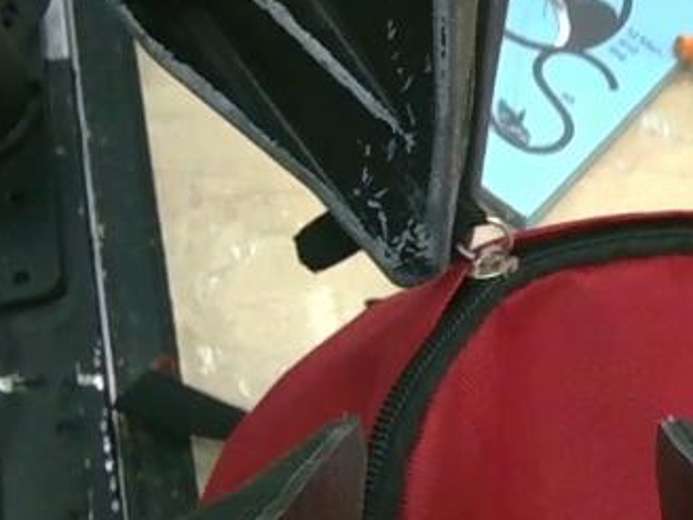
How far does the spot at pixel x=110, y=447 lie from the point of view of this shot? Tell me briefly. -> The camera sees the spot at pixel x=110, y=447 at a depth of 391 mm.
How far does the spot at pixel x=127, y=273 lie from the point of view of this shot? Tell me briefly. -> The camera sees the spot at pixel x=127, y=273 at a depth of 427 mm.
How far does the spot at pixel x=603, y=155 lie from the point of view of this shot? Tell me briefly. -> The camera sees the spot at pixel x=603, y=155 at a depth of 449 mm.
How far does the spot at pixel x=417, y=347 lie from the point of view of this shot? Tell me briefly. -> The camera sees the spot at pixel x=417, y=347 at a depth of 194 mm.
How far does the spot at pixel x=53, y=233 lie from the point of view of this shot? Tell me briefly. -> The camera sees the spot at pixel x=53, y=233 at a depth of 426 mm.
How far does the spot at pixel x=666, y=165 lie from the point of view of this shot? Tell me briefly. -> The camera sees the spot at pixel x=666, y=165 at a depth of 445 mm.
